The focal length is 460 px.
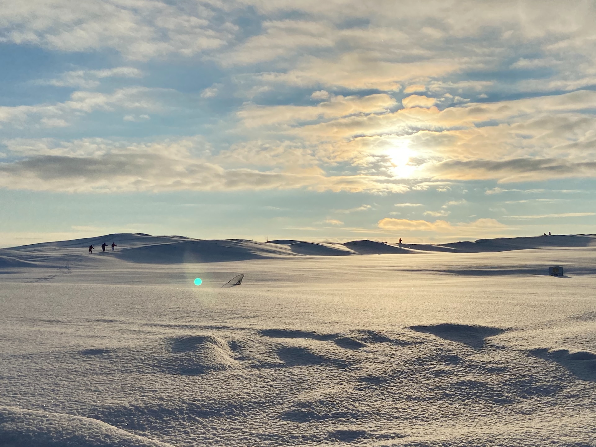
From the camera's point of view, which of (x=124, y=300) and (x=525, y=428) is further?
(x=124, y=300)

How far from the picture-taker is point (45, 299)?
9.29 m

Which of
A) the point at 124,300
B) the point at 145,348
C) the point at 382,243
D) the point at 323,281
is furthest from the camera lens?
the point at 382,243

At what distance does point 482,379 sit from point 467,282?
976cm

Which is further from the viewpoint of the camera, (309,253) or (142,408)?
(309,253)

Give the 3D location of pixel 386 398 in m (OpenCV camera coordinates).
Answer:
(0.77, 1.53, 4.00)

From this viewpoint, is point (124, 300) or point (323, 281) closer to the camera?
point (124, 300)

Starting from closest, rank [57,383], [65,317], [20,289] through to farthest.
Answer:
[57,383], [65,317], [20,289]

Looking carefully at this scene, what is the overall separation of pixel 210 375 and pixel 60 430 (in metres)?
1.45

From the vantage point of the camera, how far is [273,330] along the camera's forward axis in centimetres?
598

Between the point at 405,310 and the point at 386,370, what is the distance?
2999mm

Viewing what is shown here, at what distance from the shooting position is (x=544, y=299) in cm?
849

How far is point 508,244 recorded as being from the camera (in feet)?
162

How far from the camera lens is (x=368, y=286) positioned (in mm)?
12781

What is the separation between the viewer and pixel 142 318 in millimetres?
7180

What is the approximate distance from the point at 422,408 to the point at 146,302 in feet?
21.0

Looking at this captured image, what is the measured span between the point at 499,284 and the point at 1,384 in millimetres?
11794

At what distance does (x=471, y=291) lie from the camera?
10.4 m

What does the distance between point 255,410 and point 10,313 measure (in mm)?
5921

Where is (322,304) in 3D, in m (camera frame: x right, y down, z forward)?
(0.43, 1.46, 8.23)

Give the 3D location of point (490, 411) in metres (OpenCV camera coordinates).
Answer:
(1.58, 1.54, 3.77)

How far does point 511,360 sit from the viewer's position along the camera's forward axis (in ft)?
15.6

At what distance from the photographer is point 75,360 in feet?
15.9
